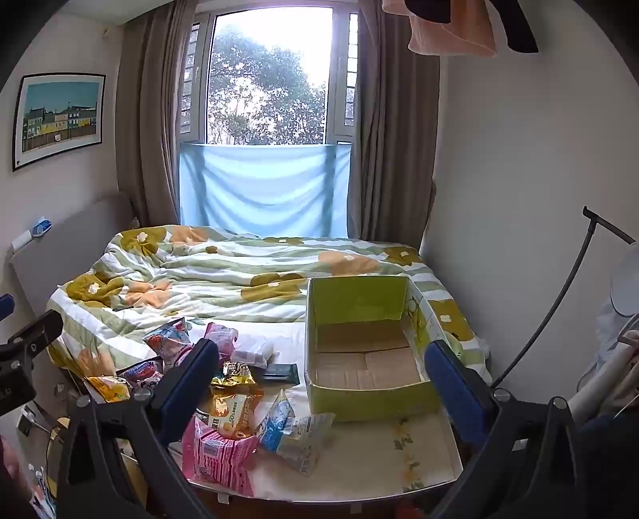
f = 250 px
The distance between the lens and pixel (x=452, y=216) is 47 inches.
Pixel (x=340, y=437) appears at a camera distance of 14 inches.
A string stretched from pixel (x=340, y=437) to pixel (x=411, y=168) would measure 59 inches.
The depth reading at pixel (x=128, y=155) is 45 inches.
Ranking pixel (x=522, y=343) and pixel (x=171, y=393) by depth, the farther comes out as pixel (x=522, y=343).
